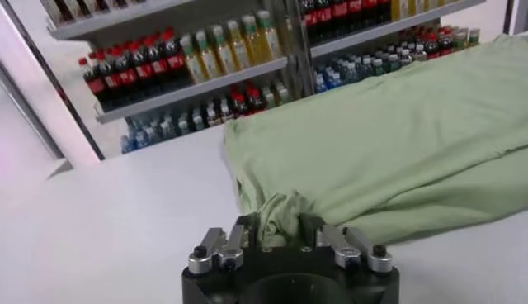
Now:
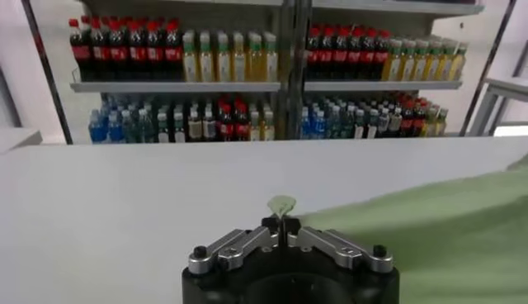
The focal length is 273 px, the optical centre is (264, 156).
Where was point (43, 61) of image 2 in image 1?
[68, 106]
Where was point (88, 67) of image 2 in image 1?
[106, 97]
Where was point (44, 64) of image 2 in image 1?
[70, 108]
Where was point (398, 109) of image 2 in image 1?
[420, 46]
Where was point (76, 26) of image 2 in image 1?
[85, 63]
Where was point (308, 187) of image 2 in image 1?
[319, 139]
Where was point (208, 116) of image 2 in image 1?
[225, 111]
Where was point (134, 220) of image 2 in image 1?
[151, 211]
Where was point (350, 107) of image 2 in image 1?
[365, 60]
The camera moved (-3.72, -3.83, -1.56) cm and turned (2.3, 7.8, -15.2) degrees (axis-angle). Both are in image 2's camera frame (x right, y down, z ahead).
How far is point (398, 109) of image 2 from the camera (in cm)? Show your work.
In image 1: (420, 46)
Lens distortion: small
With the camera's turn undone = (420, 46) rotated by (-2.3, -7.8, 15.2) degrees = (392, 102)
Disparity in y = 102 - 109 = -7 px, too small to triangulate
Estimated depth: about 144.8 cm
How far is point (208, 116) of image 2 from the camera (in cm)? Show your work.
In image 1: (225, 111)
Lens distortion: small
With the camera's turn undone = (225, 111) rotated by (-2.3, -7.8, 15.2) degrees = (199, 107)
Disparity in x = 199 - 208 = -9 px, too small to triangulate
Estimated depth: about 129.0 cm
